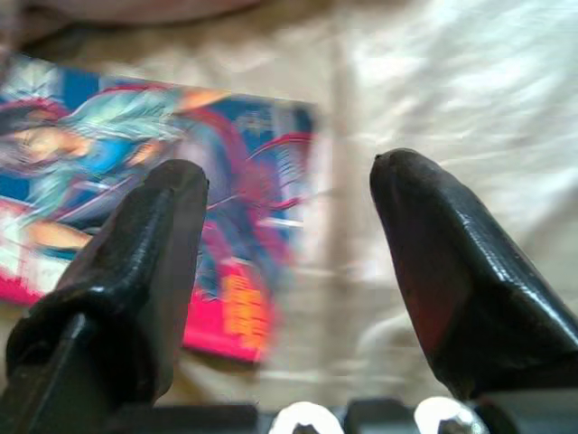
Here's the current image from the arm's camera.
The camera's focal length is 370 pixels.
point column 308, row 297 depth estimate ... 18.6 cm
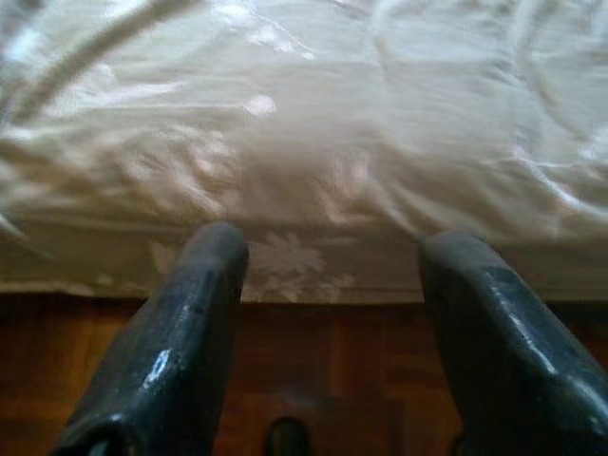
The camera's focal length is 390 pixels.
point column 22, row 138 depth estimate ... 29.7 cm
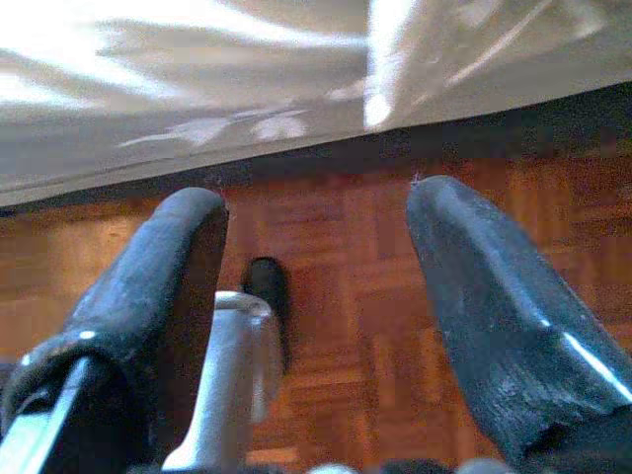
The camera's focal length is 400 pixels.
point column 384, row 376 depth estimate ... 68.6 cm
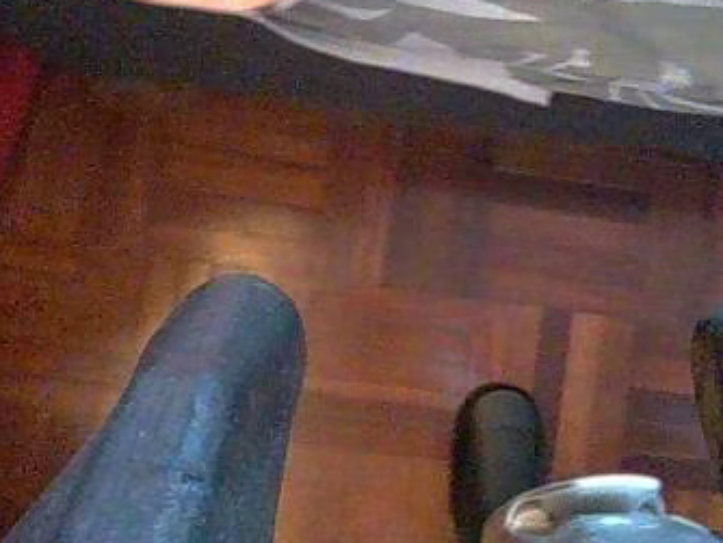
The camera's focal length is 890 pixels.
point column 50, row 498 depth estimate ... 6.5 cm
